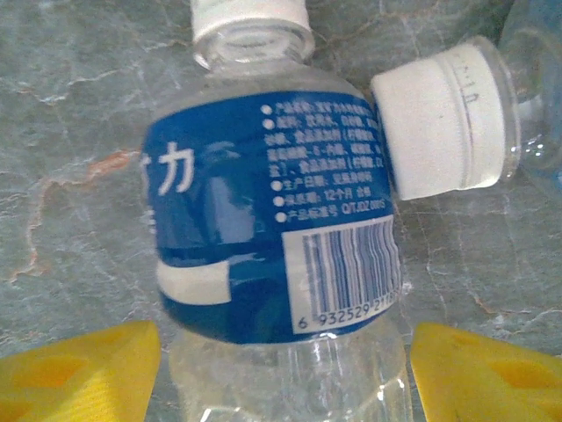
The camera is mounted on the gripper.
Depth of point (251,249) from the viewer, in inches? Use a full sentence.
In camera coordinates, point (251,249) has a depth of 2.7 inches.
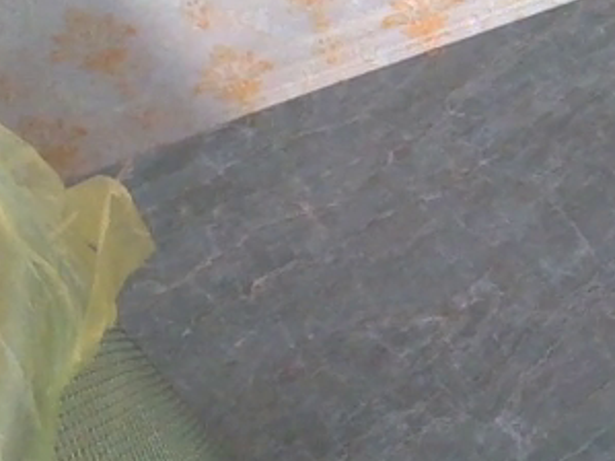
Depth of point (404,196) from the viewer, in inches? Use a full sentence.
In camera coordinates, point (404,196) has a depth of 20.7 inches.
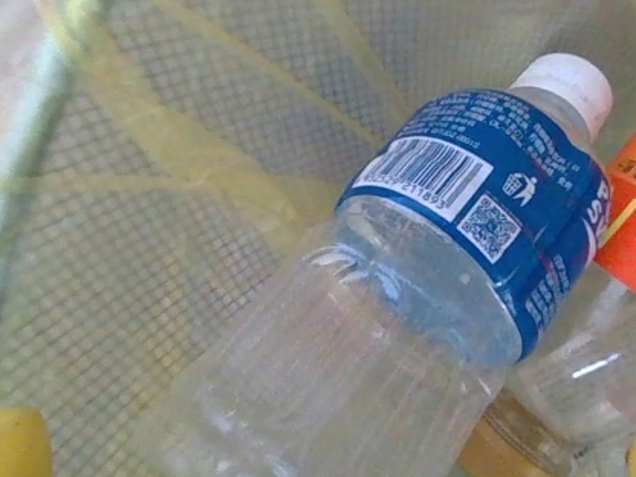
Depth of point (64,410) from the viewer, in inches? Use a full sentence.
In camera coordinates, point (64,410) has a depth of 5.2 inches.
